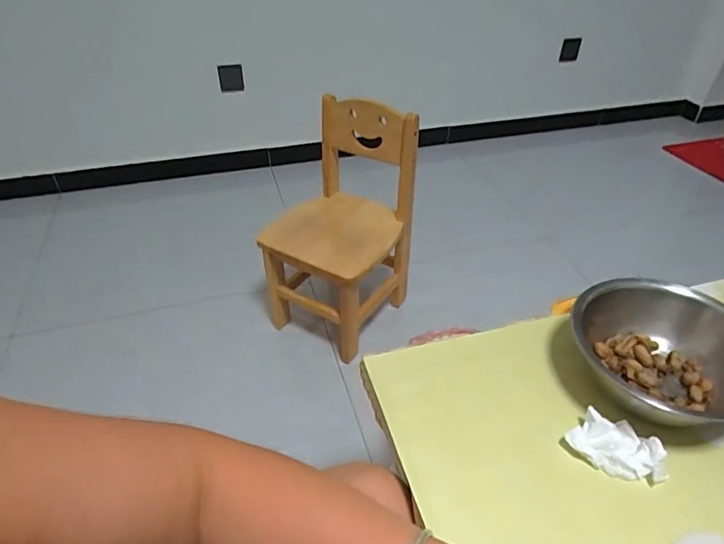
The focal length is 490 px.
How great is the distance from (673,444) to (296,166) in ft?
5.627

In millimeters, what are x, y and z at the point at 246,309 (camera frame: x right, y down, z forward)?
(-312, 101, 1307)

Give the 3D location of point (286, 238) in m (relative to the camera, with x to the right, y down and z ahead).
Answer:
(-0.178, -0.077, 1.143)

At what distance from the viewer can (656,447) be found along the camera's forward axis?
0.453 meters

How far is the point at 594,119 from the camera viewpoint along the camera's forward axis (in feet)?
7.905

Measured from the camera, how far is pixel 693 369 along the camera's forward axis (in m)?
0.545

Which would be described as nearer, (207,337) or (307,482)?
(307,482)

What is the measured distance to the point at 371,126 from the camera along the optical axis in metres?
1.157

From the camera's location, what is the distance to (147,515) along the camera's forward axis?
298 millimetres

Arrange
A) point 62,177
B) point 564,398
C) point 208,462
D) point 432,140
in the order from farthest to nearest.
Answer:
1. point 432,140
2. point 62,177
3. point 564,398
4. point 208,462

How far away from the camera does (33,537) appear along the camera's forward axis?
24.7 cm

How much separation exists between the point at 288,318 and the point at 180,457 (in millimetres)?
988

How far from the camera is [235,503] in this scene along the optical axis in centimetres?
32.4

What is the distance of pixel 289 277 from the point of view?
1.209 metres

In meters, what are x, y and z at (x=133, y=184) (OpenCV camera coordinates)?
(-0.844, -0.322, 1.811)

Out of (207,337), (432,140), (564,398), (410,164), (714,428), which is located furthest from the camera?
(432,140)

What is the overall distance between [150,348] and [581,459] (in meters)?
1.189

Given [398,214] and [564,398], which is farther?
[398,214]

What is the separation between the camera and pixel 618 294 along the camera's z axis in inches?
22.53

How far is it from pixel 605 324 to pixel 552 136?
1.954 m

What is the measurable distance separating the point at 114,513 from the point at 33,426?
6.9 centimetres

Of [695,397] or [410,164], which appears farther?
[410,164]

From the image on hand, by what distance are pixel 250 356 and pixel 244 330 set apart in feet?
0.247
